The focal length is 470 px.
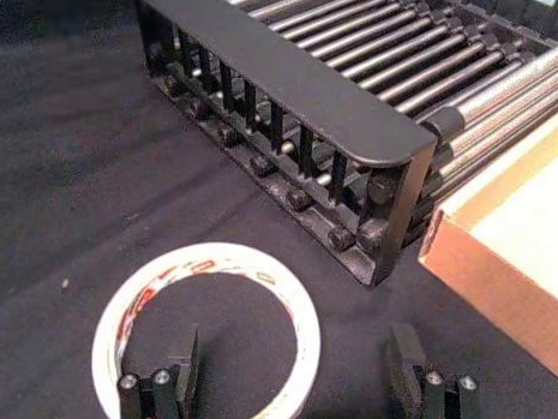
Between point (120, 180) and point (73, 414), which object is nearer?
point (73, 414)

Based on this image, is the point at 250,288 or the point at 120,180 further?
the point at 120,180

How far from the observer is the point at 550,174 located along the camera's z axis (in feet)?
0.885

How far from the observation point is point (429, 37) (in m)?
0.352

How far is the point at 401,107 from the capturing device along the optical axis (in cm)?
29.5

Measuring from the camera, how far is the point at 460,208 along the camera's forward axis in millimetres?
203

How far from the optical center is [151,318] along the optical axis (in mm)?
212

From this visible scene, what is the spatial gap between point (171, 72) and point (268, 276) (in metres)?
0.173

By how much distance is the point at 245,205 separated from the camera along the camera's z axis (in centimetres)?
25.6

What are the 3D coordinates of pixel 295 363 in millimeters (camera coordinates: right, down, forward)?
(7, 64, 198)

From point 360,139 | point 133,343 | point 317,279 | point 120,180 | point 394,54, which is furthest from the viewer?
point 394,54

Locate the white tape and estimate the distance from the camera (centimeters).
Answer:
(205, 257), 22.2 centimeters

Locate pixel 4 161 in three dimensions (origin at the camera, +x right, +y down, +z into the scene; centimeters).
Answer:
(-16.4, -2.9, 27.9)

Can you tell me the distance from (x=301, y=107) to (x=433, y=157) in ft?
0.190

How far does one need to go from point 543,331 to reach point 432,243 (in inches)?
2.20

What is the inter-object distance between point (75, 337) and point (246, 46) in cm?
14.5

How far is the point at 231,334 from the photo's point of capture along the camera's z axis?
20.7 centimetres

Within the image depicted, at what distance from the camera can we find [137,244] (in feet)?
0.783
